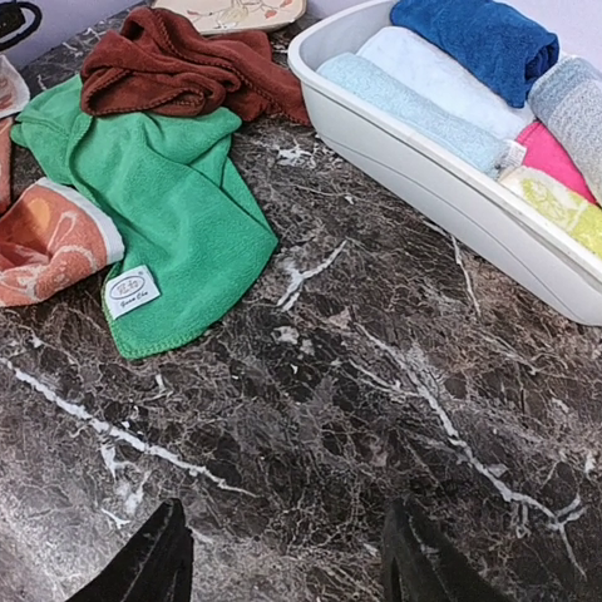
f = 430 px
Considering the location of the white tag at (131, 289), what displacement along the camera's left/right, up/down and forward/back would the green towel at (187, 216) need to reach it?
1.3 inches left, 2.0 inches down, 0.7 inches back
Is the white tag at (131, 289) under 0.5 inches across?
No
